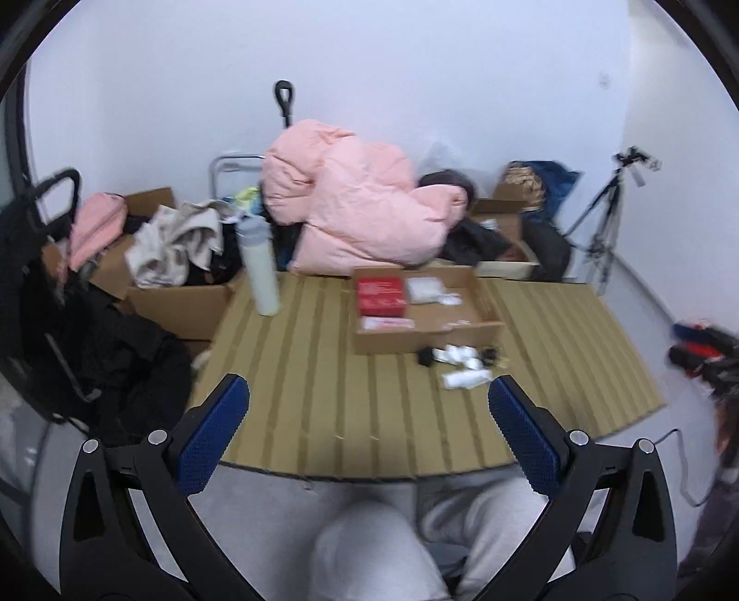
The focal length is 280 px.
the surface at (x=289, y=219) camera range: 81.1 centimeters
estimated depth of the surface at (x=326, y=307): 67.3 centimeters
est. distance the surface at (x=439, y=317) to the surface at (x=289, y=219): 51.2 centimeters
